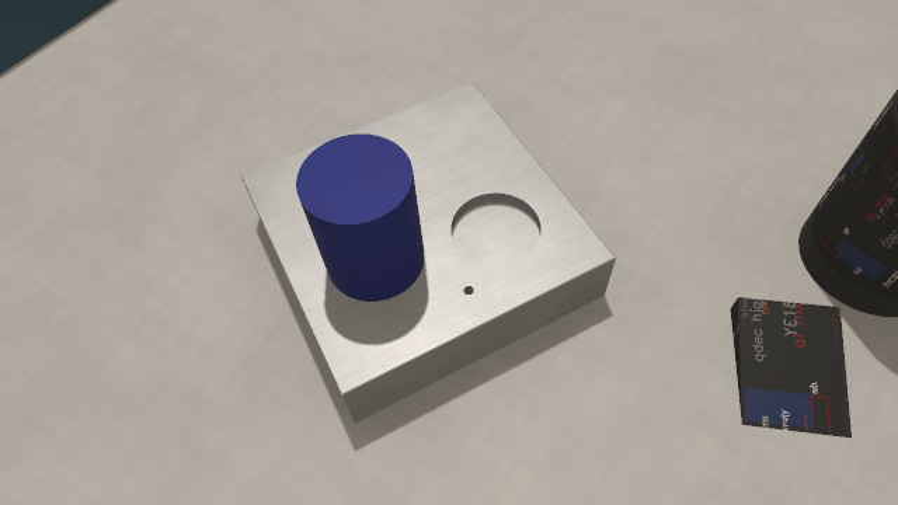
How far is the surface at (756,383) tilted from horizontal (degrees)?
12
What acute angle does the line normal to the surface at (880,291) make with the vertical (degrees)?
89
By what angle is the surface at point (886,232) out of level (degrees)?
90
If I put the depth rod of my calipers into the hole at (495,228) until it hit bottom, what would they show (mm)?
6
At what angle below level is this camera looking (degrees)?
57
